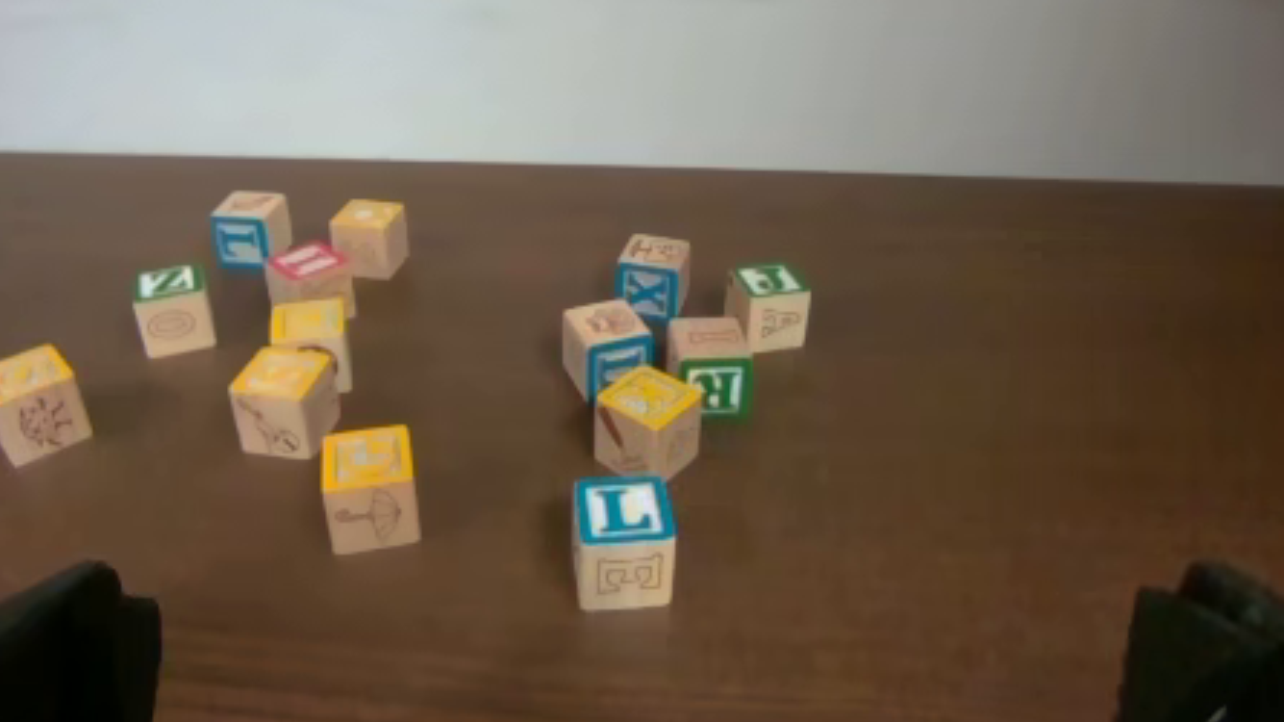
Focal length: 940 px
Query: Setting something down next to the cube seen at (618, 506) but not between the plain wooden block seen at (287, 399) and the cube seen at (618, 506), which side of the cube seen at (618, 506) should it go, left or right?
A) right
B) left
Result: A) right
Query: Is the left half of the image free of the plain wooden block seen at (287, 399)?
A) yes
B) no
Result: B) no
